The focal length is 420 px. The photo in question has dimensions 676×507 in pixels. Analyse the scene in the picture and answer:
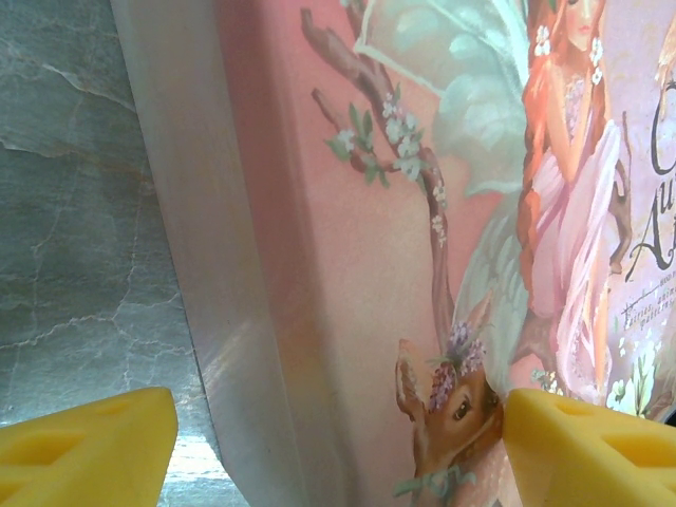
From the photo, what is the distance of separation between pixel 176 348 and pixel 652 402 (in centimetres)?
16.8

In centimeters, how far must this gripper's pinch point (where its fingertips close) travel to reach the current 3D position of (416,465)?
2.5

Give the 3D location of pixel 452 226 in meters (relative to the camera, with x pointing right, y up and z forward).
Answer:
(0.021, 0.005, 0.071)

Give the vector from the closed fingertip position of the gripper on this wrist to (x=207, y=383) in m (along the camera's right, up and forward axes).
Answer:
(-0.040, -0.006, 0.036)

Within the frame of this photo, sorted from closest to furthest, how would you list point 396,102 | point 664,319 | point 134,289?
point 396,102 → point 134,289 → point 664,319

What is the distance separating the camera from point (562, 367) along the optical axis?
10.4 cm

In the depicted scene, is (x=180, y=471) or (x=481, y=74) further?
(x=180, y=471)

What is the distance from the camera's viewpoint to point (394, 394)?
69 millimetres

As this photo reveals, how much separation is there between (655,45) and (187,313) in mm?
149

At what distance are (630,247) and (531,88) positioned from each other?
67 millimetres

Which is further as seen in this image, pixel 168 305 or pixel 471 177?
pixel 168 305

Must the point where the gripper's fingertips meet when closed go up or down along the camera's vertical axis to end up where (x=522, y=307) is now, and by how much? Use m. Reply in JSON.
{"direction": "up", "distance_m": 0.023}

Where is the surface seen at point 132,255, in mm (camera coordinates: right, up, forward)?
(-58, 0, 119)

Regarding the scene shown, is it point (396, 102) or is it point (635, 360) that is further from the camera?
point (635, 360)

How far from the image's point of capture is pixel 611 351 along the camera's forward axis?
12.0 centimetres

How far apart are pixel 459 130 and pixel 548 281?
1.78 inches

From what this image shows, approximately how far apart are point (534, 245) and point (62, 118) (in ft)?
0.39

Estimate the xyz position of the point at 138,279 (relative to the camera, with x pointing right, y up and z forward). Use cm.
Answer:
(-5.7, -0.7, 12.1)

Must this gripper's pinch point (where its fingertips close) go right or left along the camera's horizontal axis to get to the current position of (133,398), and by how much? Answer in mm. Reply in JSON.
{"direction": "left", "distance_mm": 42}

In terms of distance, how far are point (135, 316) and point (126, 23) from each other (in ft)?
0.26

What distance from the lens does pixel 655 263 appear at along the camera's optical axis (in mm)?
131

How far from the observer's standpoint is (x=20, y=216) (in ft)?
0.34

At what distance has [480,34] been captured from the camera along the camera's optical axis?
0.07m

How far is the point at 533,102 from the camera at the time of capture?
0.08 m

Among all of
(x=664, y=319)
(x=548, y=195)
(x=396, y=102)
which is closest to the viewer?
(x=396, y=102)

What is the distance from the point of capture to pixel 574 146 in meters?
0.09

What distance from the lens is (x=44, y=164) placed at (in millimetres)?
104
